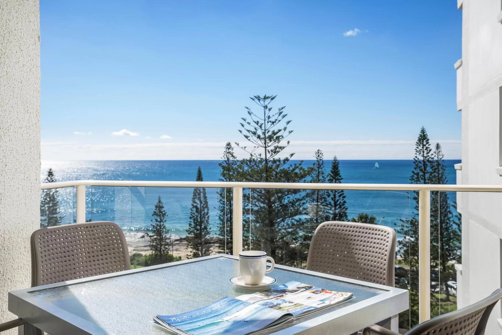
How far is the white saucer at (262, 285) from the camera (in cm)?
144.6
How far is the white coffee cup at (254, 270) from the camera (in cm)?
141.9
